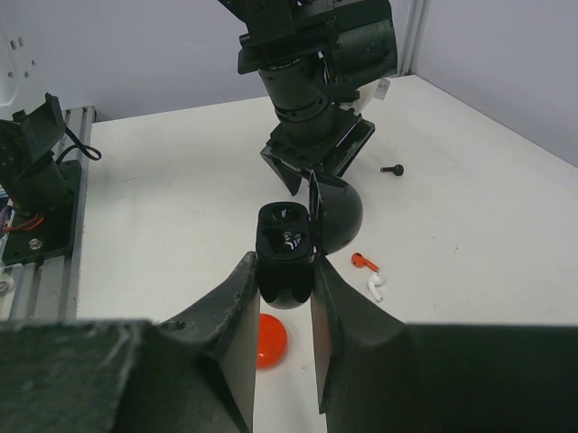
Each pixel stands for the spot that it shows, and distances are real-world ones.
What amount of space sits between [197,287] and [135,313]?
6.4 centimetres

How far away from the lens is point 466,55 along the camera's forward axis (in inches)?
27.84

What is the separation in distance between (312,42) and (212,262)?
24.3 centimetres

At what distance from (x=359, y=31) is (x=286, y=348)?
0.892 ft

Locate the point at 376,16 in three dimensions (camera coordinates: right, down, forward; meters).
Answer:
(0.067, -0.159, 0.274)

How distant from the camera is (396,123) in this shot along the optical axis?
0.64 meters

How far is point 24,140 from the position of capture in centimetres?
36.3

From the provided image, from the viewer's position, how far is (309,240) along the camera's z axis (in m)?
0.12

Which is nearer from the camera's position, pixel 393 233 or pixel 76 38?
pixel 393 233

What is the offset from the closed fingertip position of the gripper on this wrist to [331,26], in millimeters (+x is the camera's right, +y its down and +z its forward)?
(34, -170, 127)

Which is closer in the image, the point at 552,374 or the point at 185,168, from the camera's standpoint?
the point at 552,374

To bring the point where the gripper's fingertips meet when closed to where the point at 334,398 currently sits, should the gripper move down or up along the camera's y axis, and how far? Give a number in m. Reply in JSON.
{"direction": "down", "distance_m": 0.023}

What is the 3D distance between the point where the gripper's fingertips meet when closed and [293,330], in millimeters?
200

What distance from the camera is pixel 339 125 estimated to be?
0.38m

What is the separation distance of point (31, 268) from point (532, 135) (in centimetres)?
78.0

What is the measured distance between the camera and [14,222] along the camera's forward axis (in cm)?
42.5

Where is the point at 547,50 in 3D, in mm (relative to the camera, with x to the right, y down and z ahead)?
(414, -272, 560)

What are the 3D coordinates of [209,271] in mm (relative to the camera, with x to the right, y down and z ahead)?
(-88, 57, 382)

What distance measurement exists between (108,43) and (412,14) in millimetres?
644

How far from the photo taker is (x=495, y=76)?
657 mm

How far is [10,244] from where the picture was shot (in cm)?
40.0

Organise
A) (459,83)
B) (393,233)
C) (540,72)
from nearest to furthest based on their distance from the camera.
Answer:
(393,233), (540,72), (459,83)

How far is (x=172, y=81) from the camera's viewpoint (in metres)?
0.71

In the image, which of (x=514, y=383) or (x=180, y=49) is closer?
(x=514, y=383)

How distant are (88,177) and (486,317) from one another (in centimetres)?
53.9

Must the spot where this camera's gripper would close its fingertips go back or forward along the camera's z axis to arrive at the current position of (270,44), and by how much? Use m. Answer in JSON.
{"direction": "forward", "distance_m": 0.136}

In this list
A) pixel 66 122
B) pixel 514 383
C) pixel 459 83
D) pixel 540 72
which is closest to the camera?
pixel 514 383
